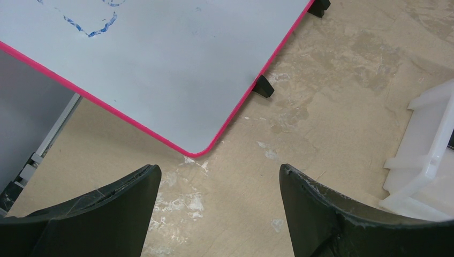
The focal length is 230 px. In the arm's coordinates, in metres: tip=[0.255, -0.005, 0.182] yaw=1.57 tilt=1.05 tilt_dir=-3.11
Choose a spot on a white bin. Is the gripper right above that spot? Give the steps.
White bin: at (418, 184)
Spot straight below the gripper: (230, 176)
Offset right in the picture ~ 0.196 m
Offset up in the picture ~ -0.012 m
Picture right, in the arm's axes = (cos(yaw), sin(yaw)) = (cos(1.57), sin(1.57)) = (0.001, 1.000)
Picture up, in the arm's axes = (-sin(yaw), cos(yaw)) = (-1.000, 0.001)
Move = offset right * picture right + offset up * picture up = 0.196 * (0.001, 1.000) + (-0.012) * (-1.000, 0.001) = (0.012, 0.196) m
Goal = tip + move = (0.255, -0.005) + (0.012, 0.196) = (0.267, 0.191) m
Distance to move = sqrt(0.012**2 + 0.196**2) = 0.196 m
Lined up (within 0.02 m)? 0.196 >= 0.02, so no
